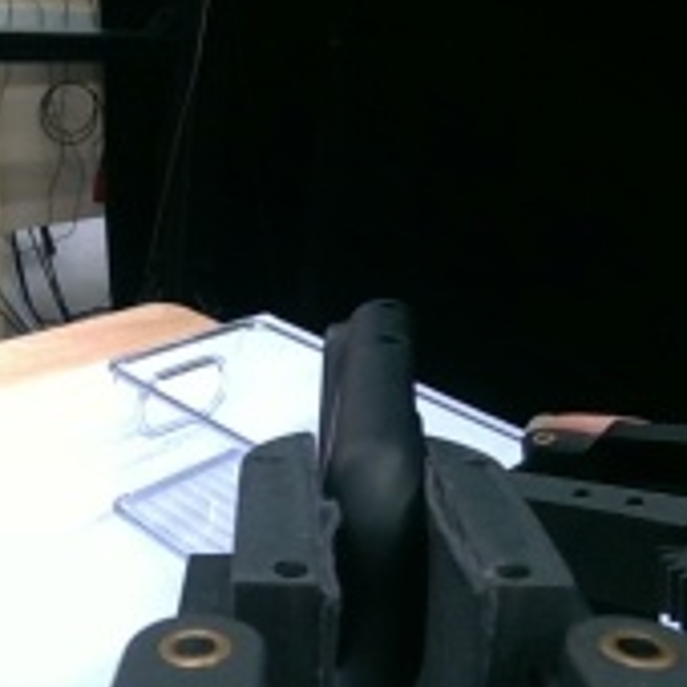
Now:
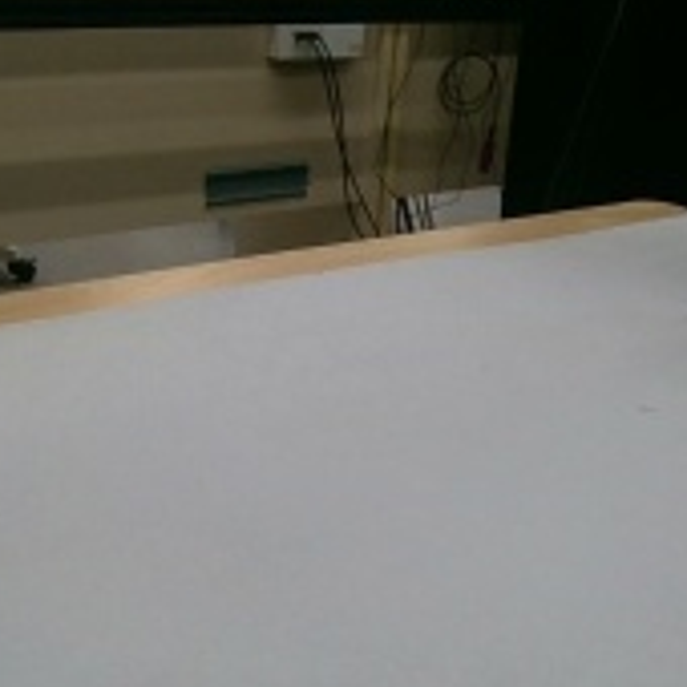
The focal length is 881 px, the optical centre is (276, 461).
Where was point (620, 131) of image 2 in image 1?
[214, 172]
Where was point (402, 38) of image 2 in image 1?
out of view
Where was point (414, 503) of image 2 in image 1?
out of view
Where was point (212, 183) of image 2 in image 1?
out of view
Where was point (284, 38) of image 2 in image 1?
out of view
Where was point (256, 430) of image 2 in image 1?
out of view
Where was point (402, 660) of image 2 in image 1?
out of view
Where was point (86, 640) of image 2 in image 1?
out of view
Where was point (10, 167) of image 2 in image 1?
out of view
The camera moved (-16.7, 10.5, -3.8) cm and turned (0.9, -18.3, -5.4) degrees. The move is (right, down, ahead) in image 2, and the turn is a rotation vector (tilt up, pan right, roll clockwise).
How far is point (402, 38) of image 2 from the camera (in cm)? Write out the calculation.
Match in image 1: out of view, so can't triangulate
Depth by eye ≈ 159.9 cm
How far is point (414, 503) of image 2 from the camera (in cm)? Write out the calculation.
Match in image 1: out of view, so can't triangulate
Depth by eye ≈ 29.2 cm
